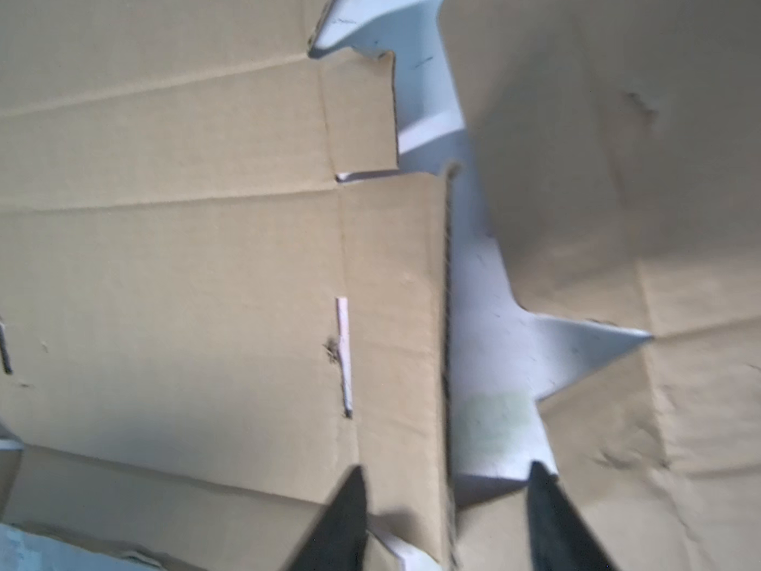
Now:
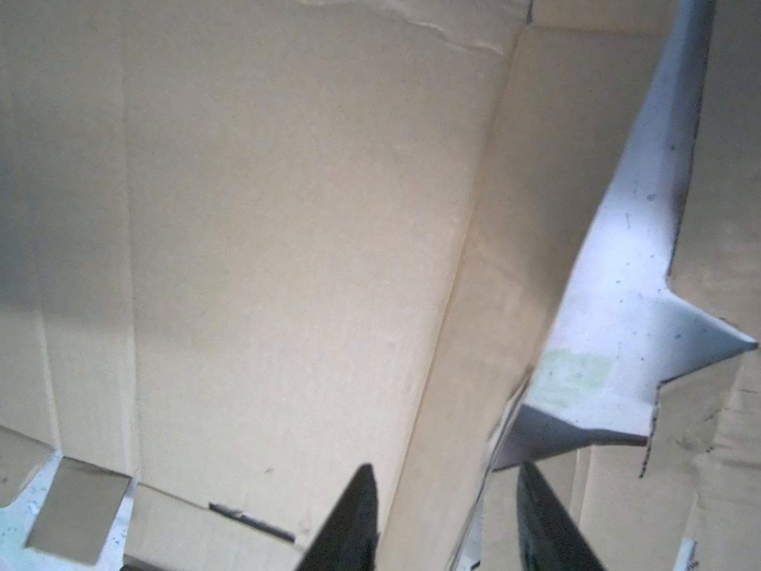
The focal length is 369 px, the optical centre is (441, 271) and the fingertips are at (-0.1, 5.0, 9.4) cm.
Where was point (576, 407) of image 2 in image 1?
[514, 450]
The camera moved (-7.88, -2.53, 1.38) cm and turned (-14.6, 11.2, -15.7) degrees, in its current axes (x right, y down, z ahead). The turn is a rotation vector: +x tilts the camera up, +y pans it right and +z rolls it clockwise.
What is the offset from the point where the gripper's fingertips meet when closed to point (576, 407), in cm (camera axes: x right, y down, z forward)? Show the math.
Match in image 1: (514, 450)
Lens distortion: small
With the camera's turn undone = (514, 450) rotated by (14.6, -11.2, 15.7) degrees = (404, 347)
Parallax in x = 404 − 576 = -172 px
Pixels from centre = 404 − 441 = -37 px
Depth = (focal length × move right − pixels from centre × move ahead) / parallax = (369 × (-7.88) − (-37) × 1.38) / (-172) = (-2907.72 − (-51.06)) / (-172) = -2856.66 / (-172) = 16.6 cm
Right of the camera ≈ 6.0 cm
Down from the camera ≈ 5.7 cm
Offset = (right, down, depth) − fingertips = (6.0, 5.7, 16.6) − (-0.1, 5.0, 9.4) = (6.1, 0.7, 7.2) cm
If I closed now, would that point be between the fingertips? no
